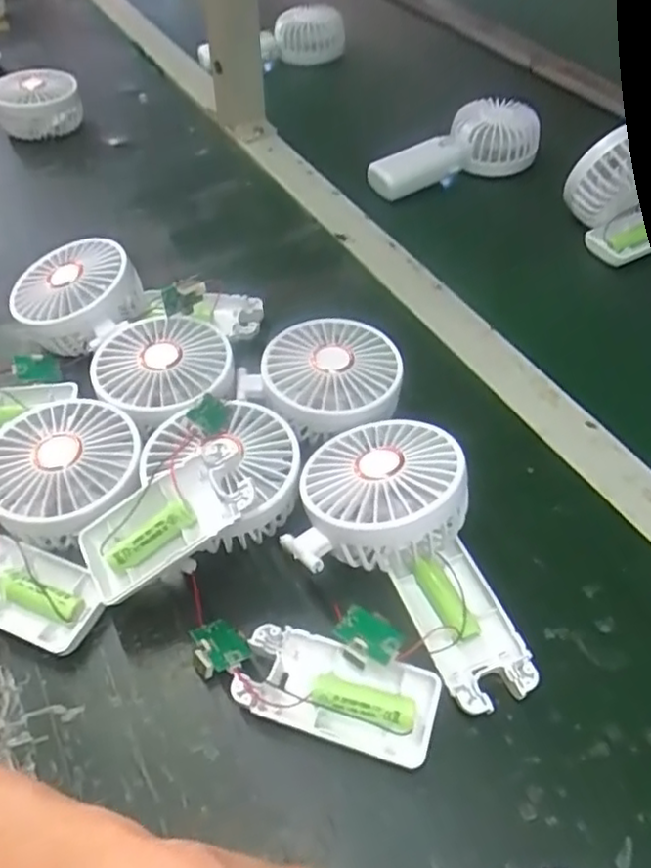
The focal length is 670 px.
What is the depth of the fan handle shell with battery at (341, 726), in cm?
31.9
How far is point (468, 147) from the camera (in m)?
0.625
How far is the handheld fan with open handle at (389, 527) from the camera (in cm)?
34.5
